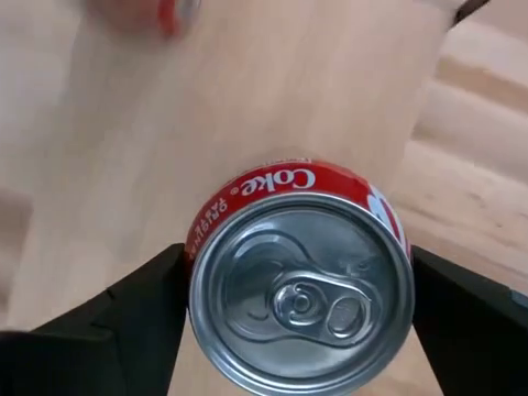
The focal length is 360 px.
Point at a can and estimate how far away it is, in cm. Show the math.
Position in the image: (298, 243)
Edges: (191, 277), (411, 277)
Size in pixels = 411 - 191 = 220 px
True size ≈ 5.4 cm
Depth = focal length × true size / size in pixels = 360 × 5.4 / 220 = 8.8 cm
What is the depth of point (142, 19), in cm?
18.8
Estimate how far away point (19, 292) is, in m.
0.22
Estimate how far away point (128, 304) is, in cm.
6.8
